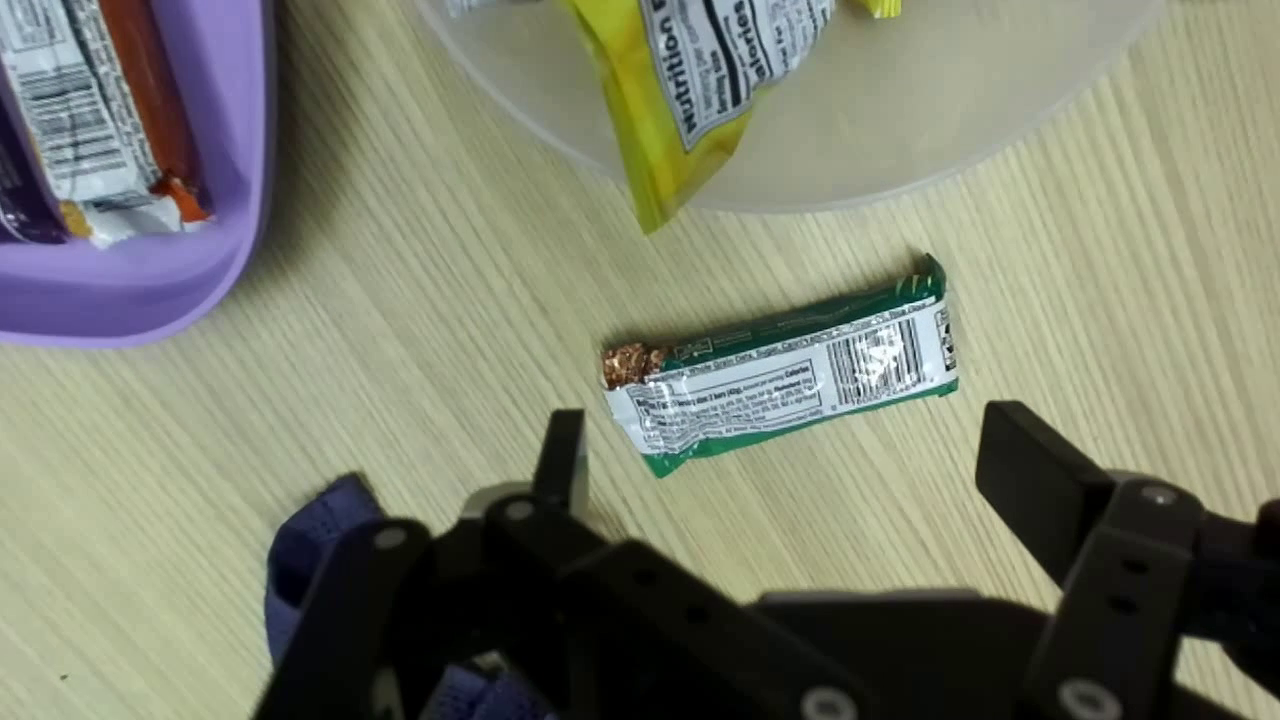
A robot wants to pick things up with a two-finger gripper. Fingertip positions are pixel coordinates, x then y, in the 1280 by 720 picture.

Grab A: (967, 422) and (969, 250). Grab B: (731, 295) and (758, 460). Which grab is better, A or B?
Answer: B

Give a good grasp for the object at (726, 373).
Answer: [[753, 289], [798, 441]]

